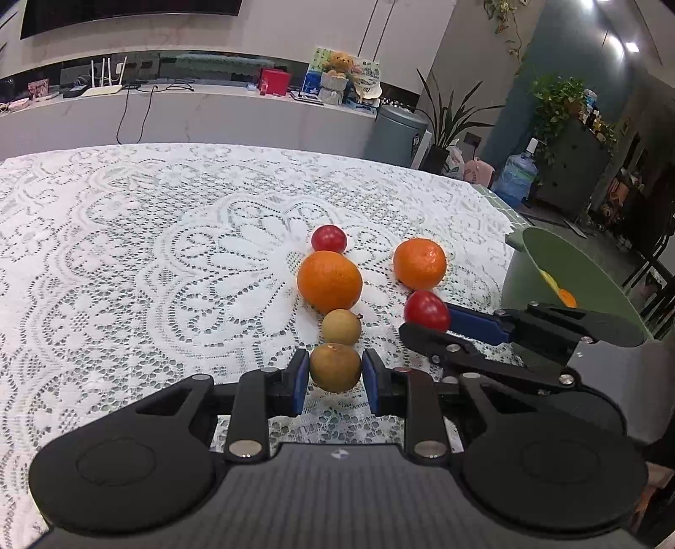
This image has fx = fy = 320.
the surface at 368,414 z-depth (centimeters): 17.7
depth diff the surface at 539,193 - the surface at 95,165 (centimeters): 198.9
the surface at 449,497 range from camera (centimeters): 4.5
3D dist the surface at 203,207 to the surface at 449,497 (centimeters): 31.0
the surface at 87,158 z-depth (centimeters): 30.7
